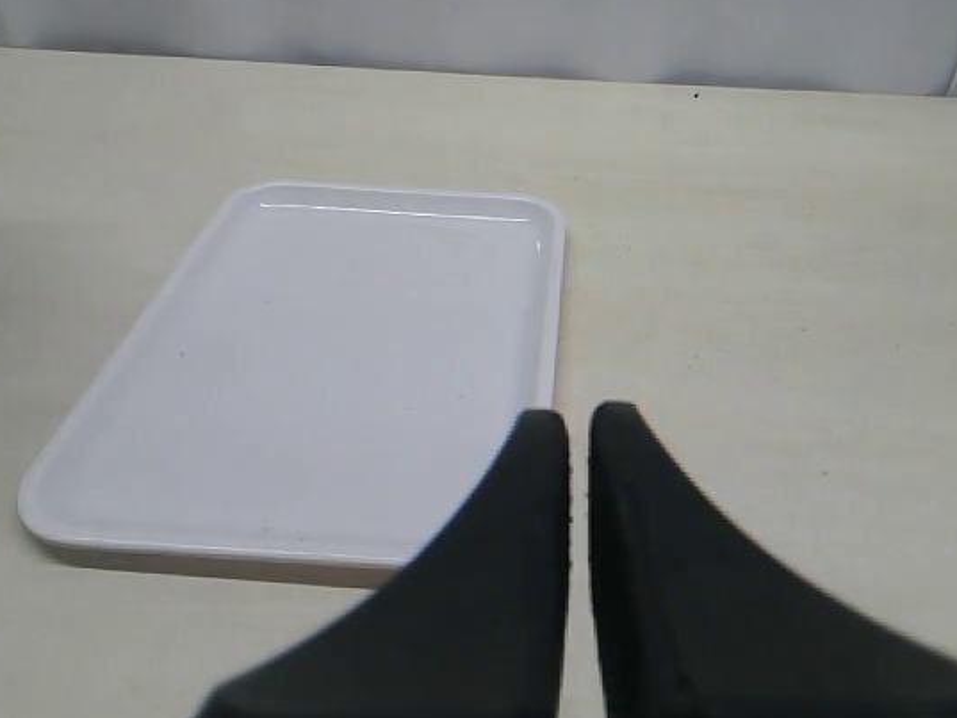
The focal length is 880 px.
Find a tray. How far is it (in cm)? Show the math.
Location: (334, 364)
Opposite edges: (109, 362), (551, 387)
Apparent size = sqrt((551 - 109)^2 + (387 - 362)^2) = 443 px
Actual size: about 19.2 cm
Depth = focal length * actual size / apparent size = 880 * 19.2 / 443 = 38.1 cm
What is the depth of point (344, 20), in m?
0.673
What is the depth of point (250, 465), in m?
0.349
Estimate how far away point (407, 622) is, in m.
0.065
